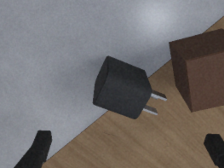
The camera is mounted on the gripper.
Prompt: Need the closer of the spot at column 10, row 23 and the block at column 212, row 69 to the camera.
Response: the block at column 212, row 69

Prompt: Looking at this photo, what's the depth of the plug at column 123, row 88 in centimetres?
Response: 13.1 centimetres

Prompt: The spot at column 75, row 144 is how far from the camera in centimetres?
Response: 19.8 centimetres

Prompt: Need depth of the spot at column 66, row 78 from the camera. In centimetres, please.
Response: 16.8 centimetres

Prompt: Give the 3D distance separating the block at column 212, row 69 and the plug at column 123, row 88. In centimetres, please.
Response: 5.2 centimetres

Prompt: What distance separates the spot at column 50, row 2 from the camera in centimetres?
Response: 14.2 centimetres

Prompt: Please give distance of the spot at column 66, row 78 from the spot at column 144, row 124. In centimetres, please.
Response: 7.7 centimetres

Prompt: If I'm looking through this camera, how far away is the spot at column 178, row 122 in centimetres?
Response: 18.9 centimetres

